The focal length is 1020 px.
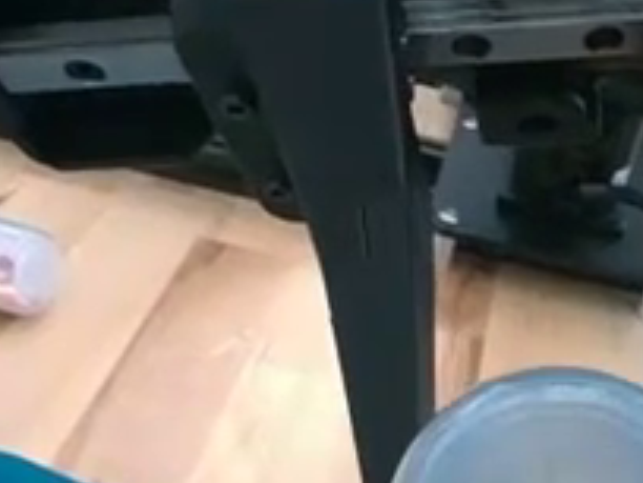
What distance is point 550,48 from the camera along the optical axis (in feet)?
0.51

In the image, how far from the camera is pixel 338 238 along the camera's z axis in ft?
0.46

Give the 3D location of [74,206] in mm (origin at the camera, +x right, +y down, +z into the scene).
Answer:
(-113, -14, 502)

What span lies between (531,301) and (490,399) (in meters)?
0.39

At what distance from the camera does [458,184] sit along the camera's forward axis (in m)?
0.52

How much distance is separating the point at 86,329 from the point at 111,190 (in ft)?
0.36

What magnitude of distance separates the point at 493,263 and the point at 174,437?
0.20 metres

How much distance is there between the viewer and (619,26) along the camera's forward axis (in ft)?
0.49

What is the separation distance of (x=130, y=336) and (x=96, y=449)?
0.221 ft

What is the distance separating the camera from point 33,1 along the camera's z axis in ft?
0.52

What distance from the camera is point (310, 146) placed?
0.457 ft

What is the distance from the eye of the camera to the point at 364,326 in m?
0.14

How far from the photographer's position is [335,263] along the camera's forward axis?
14.0 cm

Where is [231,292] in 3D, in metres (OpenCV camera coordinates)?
(-0.038, 0.023, 0.459)

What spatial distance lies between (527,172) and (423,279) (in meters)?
0.38

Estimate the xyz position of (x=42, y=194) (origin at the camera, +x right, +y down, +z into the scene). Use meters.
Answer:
(-0.128, -0.020, 0.506)

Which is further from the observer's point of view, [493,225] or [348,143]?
[493,225]

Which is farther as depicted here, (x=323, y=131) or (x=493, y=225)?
(x=493, y=225)

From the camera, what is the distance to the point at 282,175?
0.497ft

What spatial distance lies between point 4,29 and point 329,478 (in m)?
0.24
